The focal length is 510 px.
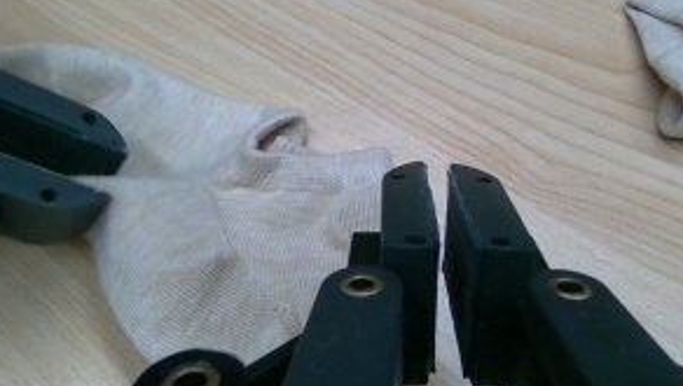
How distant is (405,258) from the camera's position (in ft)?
0.241

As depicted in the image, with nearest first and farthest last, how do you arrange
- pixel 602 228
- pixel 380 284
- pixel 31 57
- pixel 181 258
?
1. pixel 380 284
2. pixel 181 258
3. pixel 602 228
4. pixel 31 57

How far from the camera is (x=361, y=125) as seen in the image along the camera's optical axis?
0.170 metres

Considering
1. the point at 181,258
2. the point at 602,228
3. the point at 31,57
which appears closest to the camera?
the point at 181,258

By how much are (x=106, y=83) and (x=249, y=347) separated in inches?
4.49

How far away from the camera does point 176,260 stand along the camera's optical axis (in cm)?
11.6

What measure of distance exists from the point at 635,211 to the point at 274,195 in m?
0.103

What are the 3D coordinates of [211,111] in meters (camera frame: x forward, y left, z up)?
(0.172, 0.042, 0.027)

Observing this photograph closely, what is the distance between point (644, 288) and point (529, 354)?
77 mm

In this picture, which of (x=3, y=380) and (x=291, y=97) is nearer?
(x=3, y=380)

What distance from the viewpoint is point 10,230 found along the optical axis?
0.395 ft

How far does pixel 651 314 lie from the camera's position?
0.120 metres

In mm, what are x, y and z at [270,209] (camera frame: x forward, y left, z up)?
(139, 19, -4)

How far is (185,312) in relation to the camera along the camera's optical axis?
111mm

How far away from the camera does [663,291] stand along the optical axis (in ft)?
0.407

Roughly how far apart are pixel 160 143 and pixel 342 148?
57 mm

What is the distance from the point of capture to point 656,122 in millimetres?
160

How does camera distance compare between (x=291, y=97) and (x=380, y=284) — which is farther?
(x=291, y=97)

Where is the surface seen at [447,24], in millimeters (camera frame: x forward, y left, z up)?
(201, -43, 68)

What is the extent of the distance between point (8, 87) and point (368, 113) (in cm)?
9.9

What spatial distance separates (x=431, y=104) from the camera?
173 millimetres

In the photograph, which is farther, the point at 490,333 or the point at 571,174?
the point at 571,174

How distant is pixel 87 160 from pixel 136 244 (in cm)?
2.9
